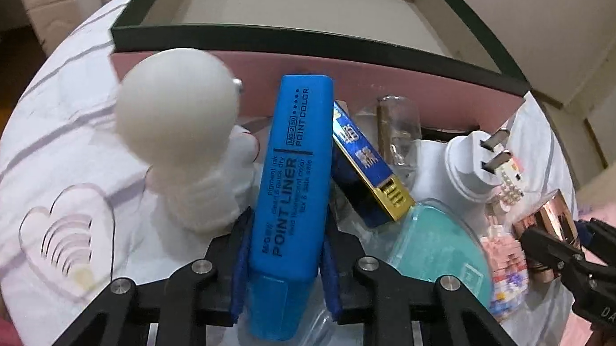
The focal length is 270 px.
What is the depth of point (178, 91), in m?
0.064
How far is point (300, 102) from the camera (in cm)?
10.2
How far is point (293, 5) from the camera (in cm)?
23.5
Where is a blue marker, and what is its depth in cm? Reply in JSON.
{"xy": [291, 208], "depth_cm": 8.8}
